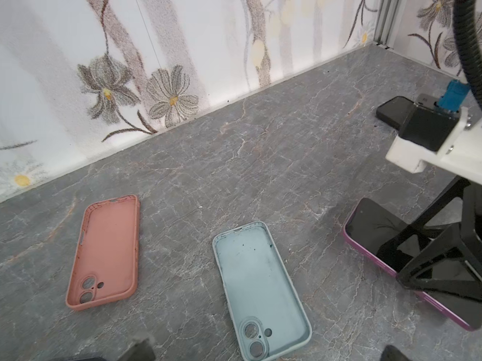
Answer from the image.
Question: Which side edge of the image, right or left, would the pink case seen at [104, 271] reach first if pushed sideways along the shortest route out?
A) right
B) left
Answer: B

Question: If the image were cropped to keep only x < width / 2, would the pink case seen at [104, 271] be cut out?
A) yes
B) no
Answer: B

